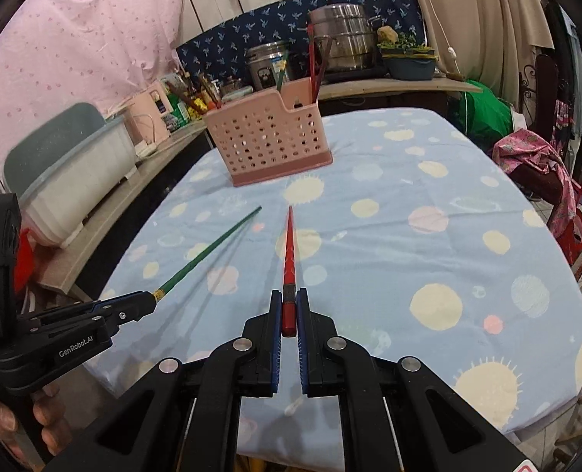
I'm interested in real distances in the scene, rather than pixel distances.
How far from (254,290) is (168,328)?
0.113 meters

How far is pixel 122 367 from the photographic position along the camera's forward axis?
20.2 cm

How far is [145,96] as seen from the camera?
683 millimetres

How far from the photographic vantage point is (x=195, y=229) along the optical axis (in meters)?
0.363

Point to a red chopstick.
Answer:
[289, 245]

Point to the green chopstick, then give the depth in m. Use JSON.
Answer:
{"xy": [208, 249], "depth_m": 0.285}

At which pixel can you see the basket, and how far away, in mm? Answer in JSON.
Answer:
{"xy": [267, 142], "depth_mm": 363}

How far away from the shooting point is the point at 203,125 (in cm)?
74.5

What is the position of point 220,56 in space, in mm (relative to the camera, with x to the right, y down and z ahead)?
(-421, -1077, 1086)

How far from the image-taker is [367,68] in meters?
0.793

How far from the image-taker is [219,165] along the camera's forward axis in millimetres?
545

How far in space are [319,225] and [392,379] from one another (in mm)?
229

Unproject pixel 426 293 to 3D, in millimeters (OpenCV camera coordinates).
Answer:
(117, 49, 179)

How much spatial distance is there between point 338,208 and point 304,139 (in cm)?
14.0

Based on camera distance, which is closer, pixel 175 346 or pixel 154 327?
pixel 175 346

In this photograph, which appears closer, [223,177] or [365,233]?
[365,233]

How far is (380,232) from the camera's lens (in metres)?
0.245

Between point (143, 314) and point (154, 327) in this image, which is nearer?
point (143, 314)

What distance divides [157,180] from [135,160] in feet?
0.426

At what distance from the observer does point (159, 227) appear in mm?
412

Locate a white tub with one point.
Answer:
[80, 172]
